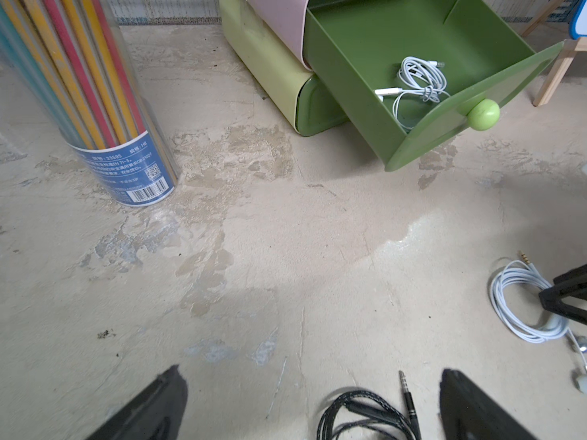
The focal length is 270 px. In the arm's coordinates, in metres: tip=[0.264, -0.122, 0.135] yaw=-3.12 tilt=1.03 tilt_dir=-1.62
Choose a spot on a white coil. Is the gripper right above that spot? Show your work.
White coil: pixel (519, 297)
Where the gripper would land: (295, 396)
Gap right in the image ≈ 0.214 m
Gap up in the image ≈ 0.078 m
Image right, in the arm's axes = (cos(yaw), sin(yaw)) = (cos(-3.12), sin(-3.12)) = (-1.000, -0.022)
Image up, in the arm's axes = (-sin(yaw), cos(yaw)) = (0.022, -1.000)
Move = gap right · image right + gap up · image up = 0.214 · (-1.000, -0.022) + 0.078 · (0.022, -1.000) = (-0.212, -0.083) m
New position = tip + move = (0.264, -0.122) + (-0.212, -0.083) = (0.052, -0.205) m
Length of the move = √((-0.212)² + (-0.083)²) = 0.228 m
Lined up (within 0.02 m)? 0.228 ≥ 0.02, so no
